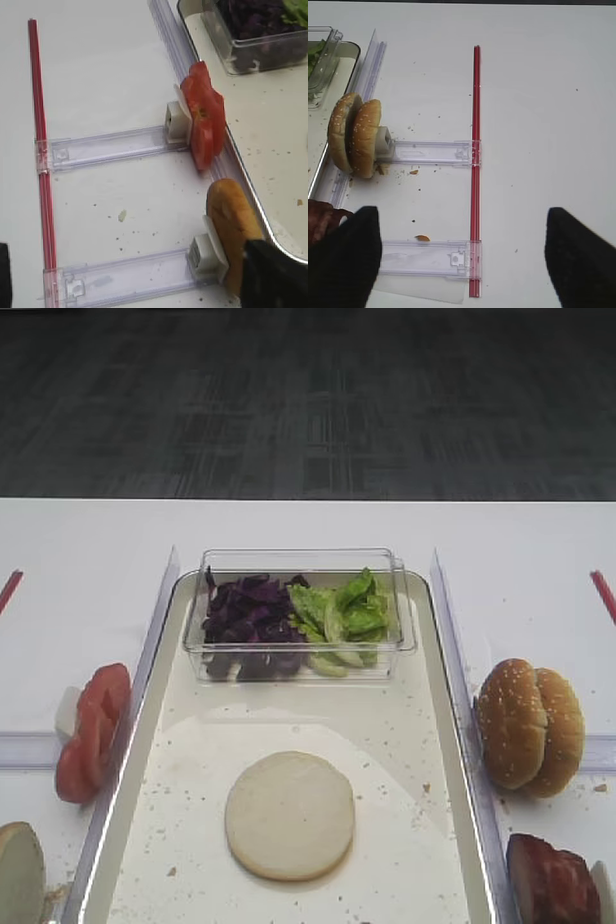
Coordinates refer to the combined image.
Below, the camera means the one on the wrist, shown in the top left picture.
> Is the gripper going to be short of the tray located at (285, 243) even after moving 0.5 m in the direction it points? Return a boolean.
False
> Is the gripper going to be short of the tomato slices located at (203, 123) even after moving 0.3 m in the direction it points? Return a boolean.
False
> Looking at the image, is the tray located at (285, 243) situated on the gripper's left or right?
Right.
